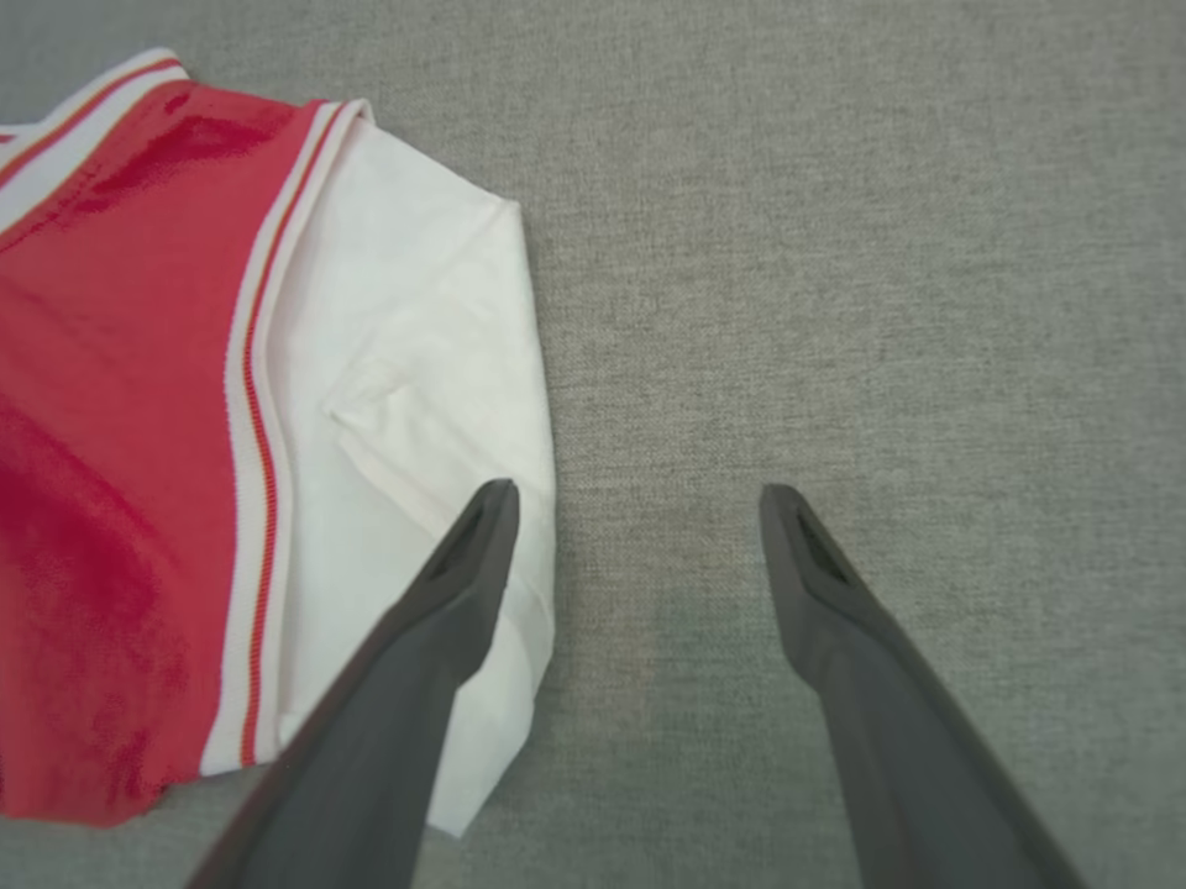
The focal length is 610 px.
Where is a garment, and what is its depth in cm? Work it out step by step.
Pixel: (187, 384)
Edge pixels: (190, 82), (190, 778)
Apparent size = 778 - 82 = 696 px
Actual size ≈ 17.7 cm
Distance from the camera = focal length * actual size / apparent size = 610 * 17.7 / 696 = 15.5 cm
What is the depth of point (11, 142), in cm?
17.1
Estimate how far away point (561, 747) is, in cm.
13.1
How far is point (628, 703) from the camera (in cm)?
12.9
